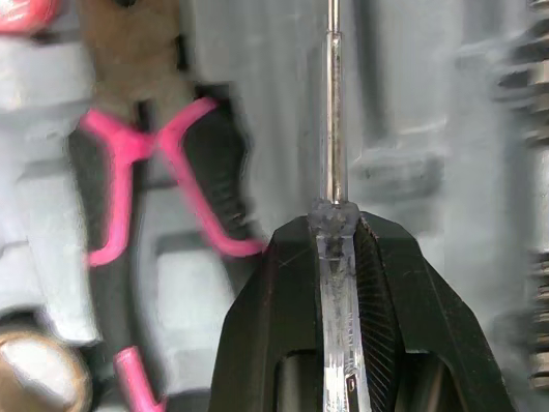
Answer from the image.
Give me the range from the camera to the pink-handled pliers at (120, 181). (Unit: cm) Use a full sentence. In this image, the depth of the pink-handled pliers at (120, 181) is roughly 11.2 centimeters.
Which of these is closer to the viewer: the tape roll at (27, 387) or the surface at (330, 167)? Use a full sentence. Of the two, the tape roll at (27, 387) and the surface at (330, 167), the one nearest the camera is the surface at (330, 167).
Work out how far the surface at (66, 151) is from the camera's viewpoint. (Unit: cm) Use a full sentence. The distance from the camera to the surface at (66, 151) is 11.4 centimeters.
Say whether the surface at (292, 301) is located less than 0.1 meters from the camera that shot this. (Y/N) Y.
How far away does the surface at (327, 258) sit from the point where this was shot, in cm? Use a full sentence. The camera sees the surface at (327, 258) at a depth of 9.4 centimeters.
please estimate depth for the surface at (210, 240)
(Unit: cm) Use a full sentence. The surface at (210, 240) sits 11.5 centimeters from the camera.
